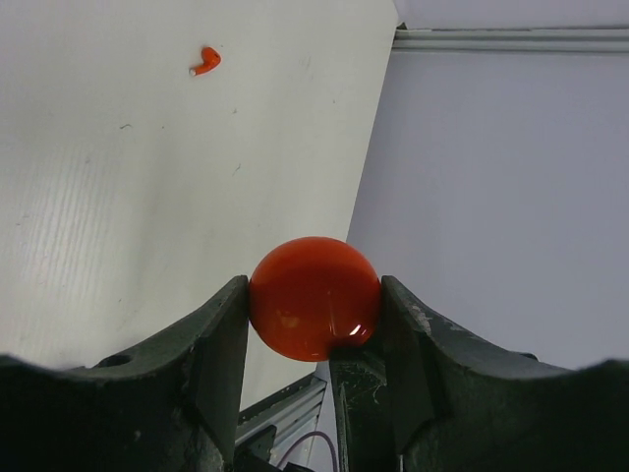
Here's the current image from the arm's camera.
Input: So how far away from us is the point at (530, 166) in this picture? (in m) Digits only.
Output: 0.682
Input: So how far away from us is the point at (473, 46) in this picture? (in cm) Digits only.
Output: 73.0
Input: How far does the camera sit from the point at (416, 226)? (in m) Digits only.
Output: 0.758
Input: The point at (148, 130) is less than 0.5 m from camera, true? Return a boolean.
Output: True
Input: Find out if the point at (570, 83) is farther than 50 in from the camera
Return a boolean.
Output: False
